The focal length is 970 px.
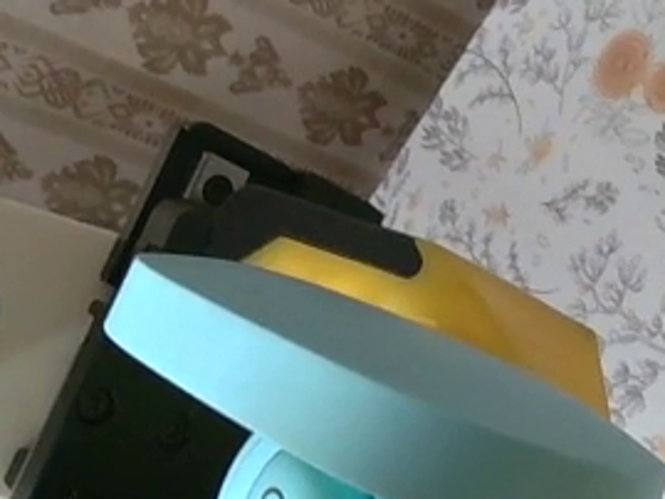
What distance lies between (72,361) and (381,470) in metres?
0.12

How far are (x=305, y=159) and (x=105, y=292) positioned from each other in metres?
0.57

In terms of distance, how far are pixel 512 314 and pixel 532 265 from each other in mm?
409

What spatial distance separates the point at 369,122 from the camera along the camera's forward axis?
747 mm

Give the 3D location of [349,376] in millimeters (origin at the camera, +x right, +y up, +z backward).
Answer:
(1, -9, -72)

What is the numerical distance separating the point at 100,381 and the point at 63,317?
0.02m

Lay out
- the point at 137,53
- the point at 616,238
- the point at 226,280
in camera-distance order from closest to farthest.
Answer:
the point at 226,280
the point at 616,238
the point at 137,53

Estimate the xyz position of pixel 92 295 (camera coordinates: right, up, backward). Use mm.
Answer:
(-44, -8, -180)

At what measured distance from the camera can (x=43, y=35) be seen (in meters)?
0.64

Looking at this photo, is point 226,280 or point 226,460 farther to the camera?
point 226,460

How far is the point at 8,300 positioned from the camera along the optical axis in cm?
17.1

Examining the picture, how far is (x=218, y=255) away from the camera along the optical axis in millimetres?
149

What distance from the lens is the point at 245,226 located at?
0.15 m

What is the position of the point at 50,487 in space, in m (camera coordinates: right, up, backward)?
(-0.046, -0.039, -0.162)

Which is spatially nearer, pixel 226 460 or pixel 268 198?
pixel 268 198

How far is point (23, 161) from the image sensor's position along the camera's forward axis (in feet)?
2.25

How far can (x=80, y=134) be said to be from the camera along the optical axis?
2.257ft

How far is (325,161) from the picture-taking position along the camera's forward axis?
29.76 inches

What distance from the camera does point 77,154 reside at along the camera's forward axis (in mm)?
696

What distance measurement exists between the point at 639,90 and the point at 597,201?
6.3 cm

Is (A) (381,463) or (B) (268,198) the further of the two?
(B) (268,198)

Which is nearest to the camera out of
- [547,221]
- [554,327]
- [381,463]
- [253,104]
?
[381,463]

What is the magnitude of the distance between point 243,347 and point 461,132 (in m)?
0.56
